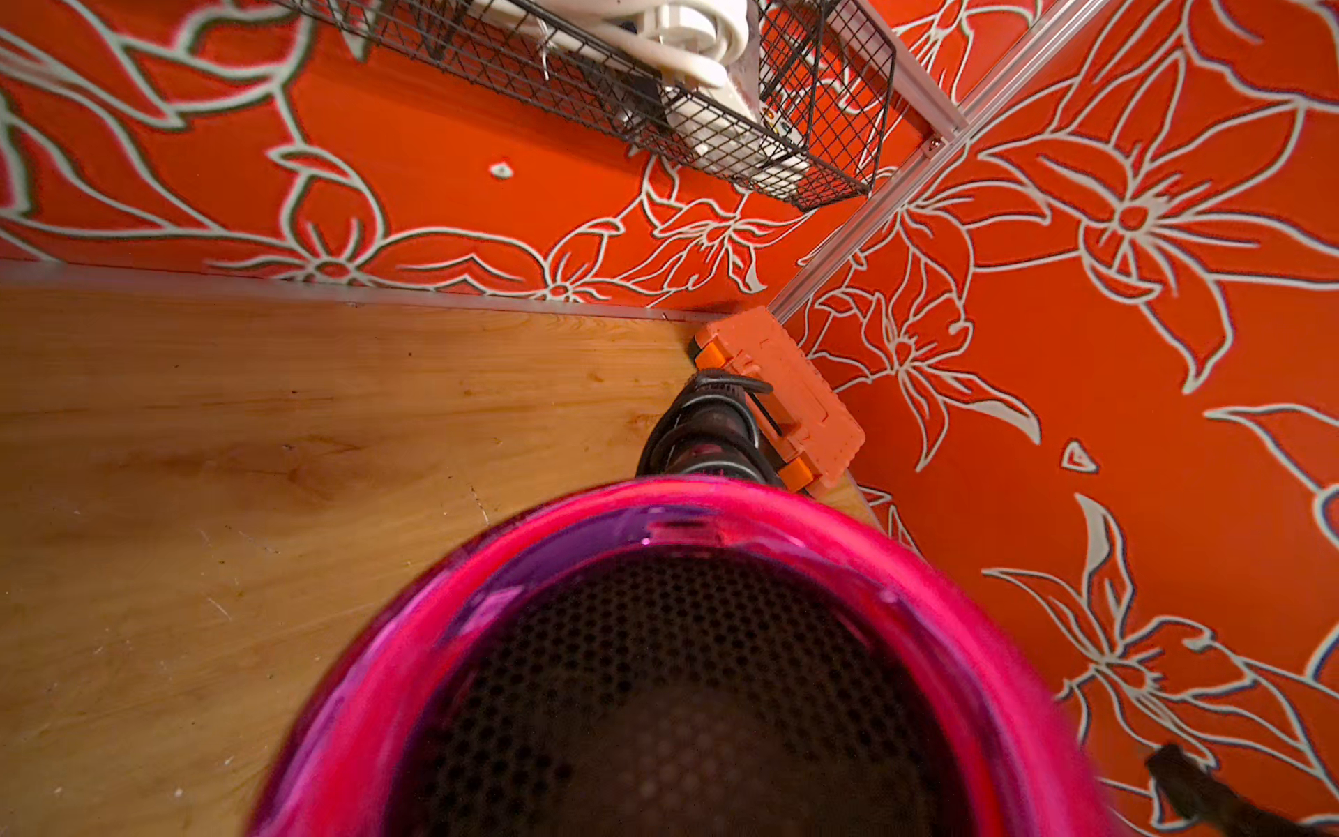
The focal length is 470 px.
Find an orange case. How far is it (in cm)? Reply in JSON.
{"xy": [806, 423], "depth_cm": 65.6}
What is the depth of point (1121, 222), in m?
0.57
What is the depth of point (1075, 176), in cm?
60.1
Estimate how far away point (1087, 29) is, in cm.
58.2
